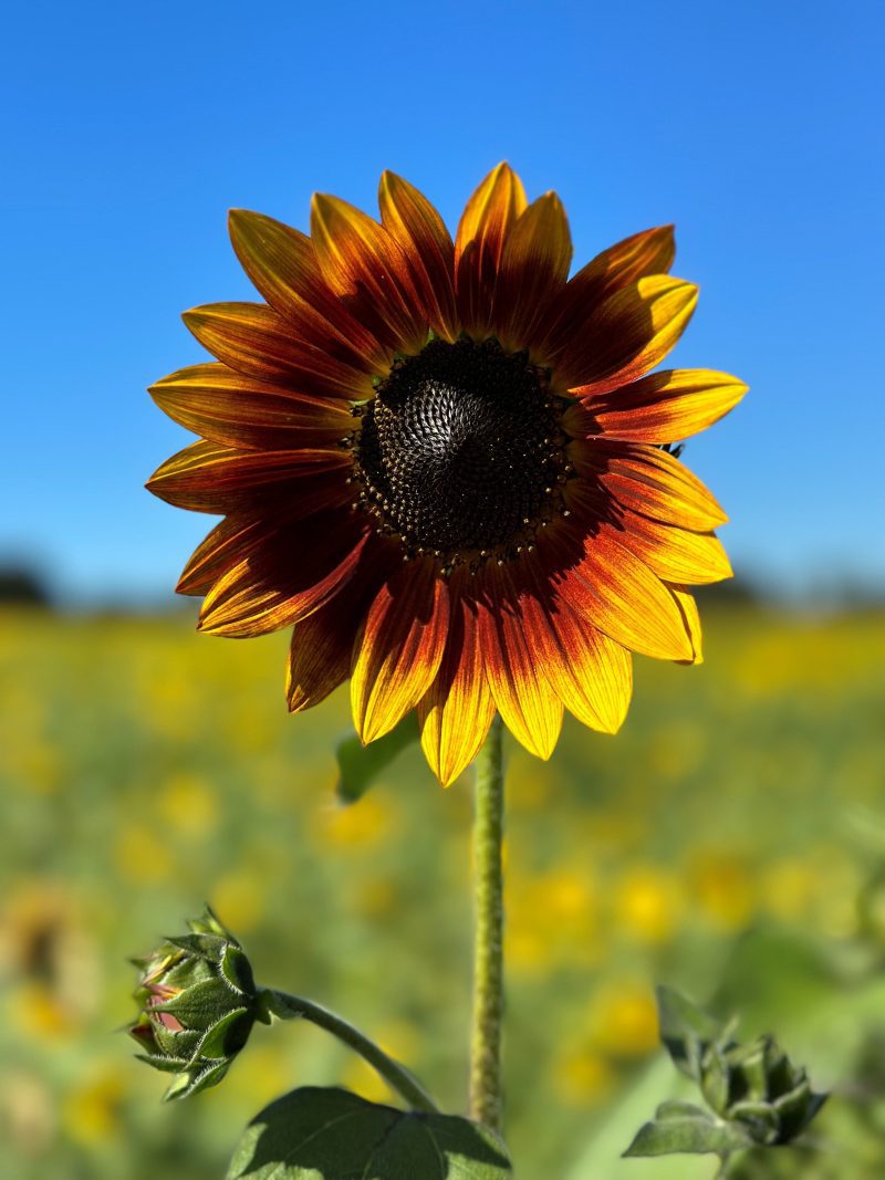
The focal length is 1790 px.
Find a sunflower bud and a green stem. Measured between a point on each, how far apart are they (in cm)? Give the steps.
Sunflower bud: pixel (196, 1005), depth ≈ 38.9 cm
Green stem: pixel (488, 932), depth ≈ 41.0 cm
Gap across the image ≈ 6.5 cm
Depth gap = 41.0 - 38.9 = 2.1 cm
Straight-line distance = √(gap across the image² + depth gap²) = √(6.5² + 2.1²) = 6.8 cm
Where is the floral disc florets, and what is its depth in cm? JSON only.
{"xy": [460, 450], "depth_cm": 43.3}
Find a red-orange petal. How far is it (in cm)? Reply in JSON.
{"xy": [456, 697], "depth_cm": 42.7}
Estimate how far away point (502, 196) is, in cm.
39.3
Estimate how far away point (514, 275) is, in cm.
40.4
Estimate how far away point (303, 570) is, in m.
0.44
